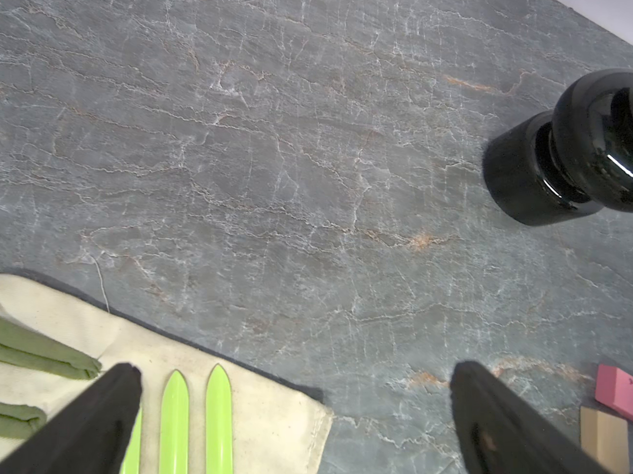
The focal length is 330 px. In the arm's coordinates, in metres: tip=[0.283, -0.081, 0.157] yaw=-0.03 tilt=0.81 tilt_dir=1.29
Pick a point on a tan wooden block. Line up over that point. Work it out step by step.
Tan wooden block: at (604, 431)
Spot straight below the gripper: (237, 337)
Gap right in the image: about 0.281 m
Gap up in the image: about -0.067 m
Image right, in the arm's axes = (cos(yaw), sin(yaw)) = (cos(-0.03), sin(-0.03)) = (1.000, -0.030)
Image up, in the arm's axes = (-sin(yaw), cos(yaw)) = (0.030, 1.000)
Move = gap right * image right + gap up * image up = 0.281 * (1.000, -0.030) + (-0.067) * (0.030, 1.000) = (0.279, -0.075) m
New position = tip + move = (0.283, -0.081) + (0.279, -0.075) = (0.562, -0.156) m
Distance to move = sqrt(0.279^2 + (-0.075)^2) = 0.289 m
Lined up before moving (within 0.02 m)? 0.289 >= 0.02, so no
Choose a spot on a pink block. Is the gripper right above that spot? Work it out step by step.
Pink block: at (630, 396)
Spot straight below the gripper: (237, 337)
Gap right in the image: about 0.316 m
Gap up in the image: about -0.047 m
Image right, in the arm's axes = (cos(yaw), sin(yaw)) = (cos(-0.03), sin(-0.03)) = (1.000, -0.030)
Image up, in the arm's axes = (-sin(yaw), cos(yaw)) = (0.030, 1.000)
Move = gap right * image right + gap up * image up = 0.316 * (1.000, -0.030) + (-0.047) * (0.030, 1.000) = (0.315, -0.056) m
New position = tip + move = (0.283, -0.081) + (0.315, -0.056) = (0.598, -0.137) m
Distance to move = sqrt(0.315^2 + (-0.056)^2) = 0.320 m
Lined up (within 0.02 m)? 0.320 >= 0.02, so no
